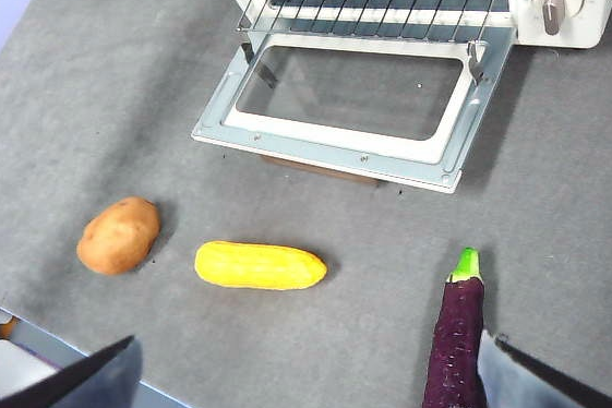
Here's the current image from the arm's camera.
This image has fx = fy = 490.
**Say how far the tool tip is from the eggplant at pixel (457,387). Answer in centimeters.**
The fingertips are 24.8 centimeters from the eggplant at pixel (457,387).

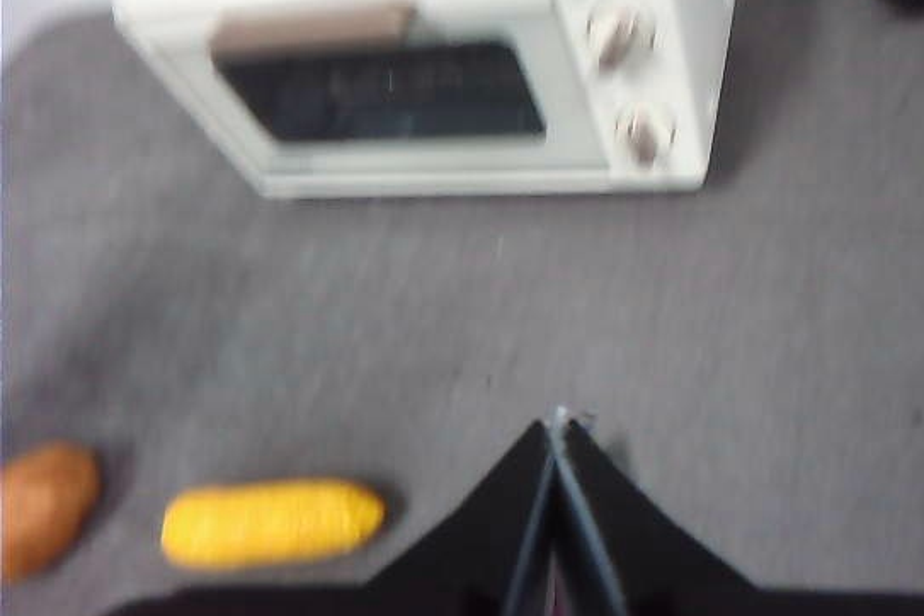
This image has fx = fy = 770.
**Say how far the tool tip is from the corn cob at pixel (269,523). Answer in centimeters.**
The fingertips are 35.2 centimeters from the corn cob at pixel (269,523).

